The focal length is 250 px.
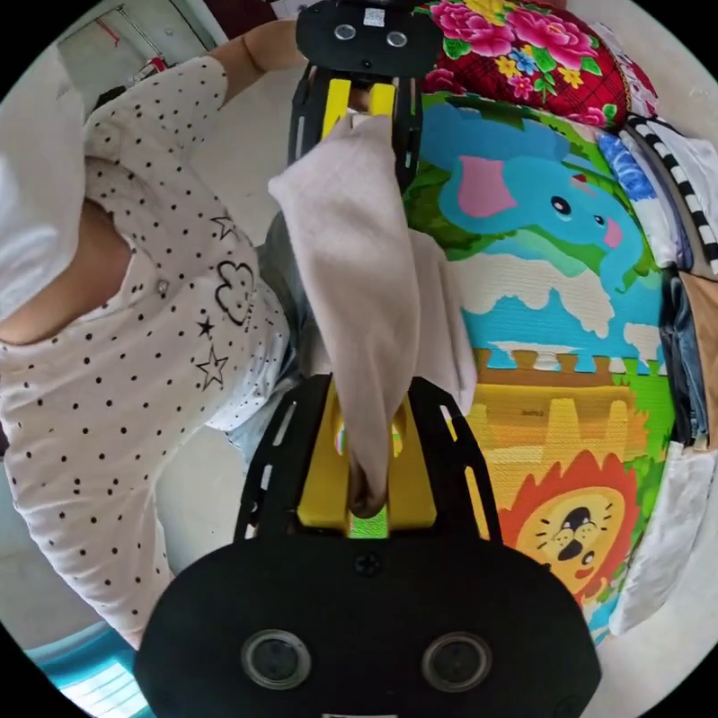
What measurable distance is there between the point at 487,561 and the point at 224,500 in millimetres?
1661

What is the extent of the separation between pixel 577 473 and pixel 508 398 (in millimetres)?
211

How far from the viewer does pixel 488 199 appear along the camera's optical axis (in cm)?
42.1

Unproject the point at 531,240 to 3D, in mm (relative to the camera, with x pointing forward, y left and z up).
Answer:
(395, -334, 236)

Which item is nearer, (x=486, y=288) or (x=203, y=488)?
(x=486, y=288)

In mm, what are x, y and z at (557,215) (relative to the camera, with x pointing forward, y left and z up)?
(391, -422, 316)

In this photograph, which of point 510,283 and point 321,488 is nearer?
point 321,488

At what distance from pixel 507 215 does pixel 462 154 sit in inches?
7.68

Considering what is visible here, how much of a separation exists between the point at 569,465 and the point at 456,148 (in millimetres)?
706

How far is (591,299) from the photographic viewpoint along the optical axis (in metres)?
0.361

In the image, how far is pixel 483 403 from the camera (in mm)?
378

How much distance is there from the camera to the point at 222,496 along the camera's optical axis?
124.2 centimetres

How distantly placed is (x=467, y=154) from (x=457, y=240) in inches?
10.37

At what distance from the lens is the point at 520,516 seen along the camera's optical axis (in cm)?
33.3

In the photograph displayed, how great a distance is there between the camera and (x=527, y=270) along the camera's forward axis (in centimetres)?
38.5

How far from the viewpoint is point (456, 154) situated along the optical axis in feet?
1.461

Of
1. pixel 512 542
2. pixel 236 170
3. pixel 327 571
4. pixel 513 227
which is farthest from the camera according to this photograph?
pixel 236 170

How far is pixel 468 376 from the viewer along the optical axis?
37.5 centimetres

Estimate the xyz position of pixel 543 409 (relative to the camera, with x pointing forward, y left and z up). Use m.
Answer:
(0.357, -0.314, -0.083)

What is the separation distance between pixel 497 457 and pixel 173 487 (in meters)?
1.882

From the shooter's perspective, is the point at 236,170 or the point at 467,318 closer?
the point at 467,318

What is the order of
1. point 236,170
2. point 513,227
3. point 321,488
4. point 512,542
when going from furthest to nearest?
point 236,170 → point 513,227 → point 512,542 → point 321,488

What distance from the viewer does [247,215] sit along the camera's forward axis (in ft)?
3.862
